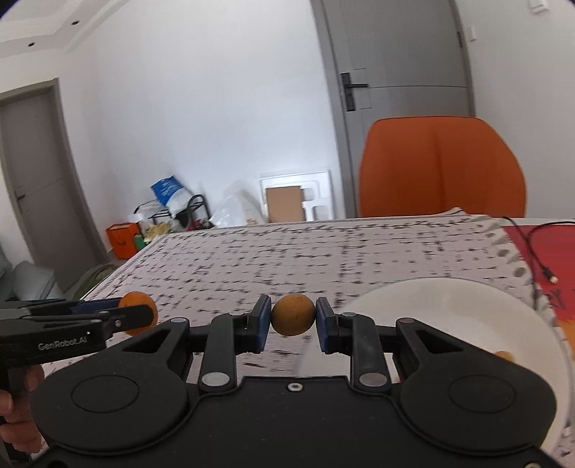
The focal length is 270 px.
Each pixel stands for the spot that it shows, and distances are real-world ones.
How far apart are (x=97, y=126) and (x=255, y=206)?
177.8 centimetres

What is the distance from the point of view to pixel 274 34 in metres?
1.288

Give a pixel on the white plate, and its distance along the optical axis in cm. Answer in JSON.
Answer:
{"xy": [449, 299], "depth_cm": 20.7}

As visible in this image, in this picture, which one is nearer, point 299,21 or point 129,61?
point 299,21

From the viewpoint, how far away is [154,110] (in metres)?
1.676

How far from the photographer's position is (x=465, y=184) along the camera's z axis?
0.598 metres

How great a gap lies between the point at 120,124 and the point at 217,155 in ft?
3.365

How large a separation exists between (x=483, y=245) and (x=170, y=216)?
2047mm

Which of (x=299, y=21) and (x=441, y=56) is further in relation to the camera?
(x=299, y=21)

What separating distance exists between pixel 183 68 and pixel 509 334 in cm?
207.2

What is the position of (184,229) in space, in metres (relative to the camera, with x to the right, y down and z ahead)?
(-0.836, -0.069, 1.892)

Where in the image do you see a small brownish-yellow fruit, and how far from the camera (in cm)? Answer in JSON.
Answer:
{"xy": [293, 314], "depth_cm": 12.0}

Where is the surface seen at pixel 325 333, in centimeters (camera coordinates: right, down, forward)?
(1.1, 3.5, 9.5)

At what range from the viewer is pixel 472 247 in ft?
1.000

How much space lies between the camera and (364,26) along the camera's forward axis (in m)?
1.150

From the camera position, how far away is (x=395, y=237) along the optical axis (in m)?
0.374

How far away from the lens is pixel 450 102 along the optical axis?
1.241 m

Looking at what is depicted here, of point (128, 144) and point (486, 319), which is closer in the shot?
point (486, 319)

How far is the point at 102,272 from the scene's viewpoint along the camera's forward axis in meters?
2.124
